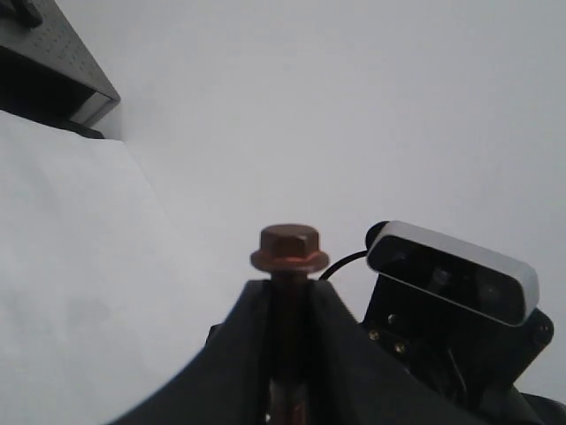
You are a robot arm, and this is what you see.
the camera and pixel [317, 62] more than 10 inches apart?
yep
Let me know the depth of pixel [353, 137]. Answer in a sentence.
The distance between the lens and pixel [353, 137] is 27.1 inches.
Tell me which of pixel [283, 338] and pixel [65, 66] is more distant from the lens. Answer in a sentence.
Of pixel [283, 338] and pixel [65, 66], the one with the larger depth is pixel [65, 66].
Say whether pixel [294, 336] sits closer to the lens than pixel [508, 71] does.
yep
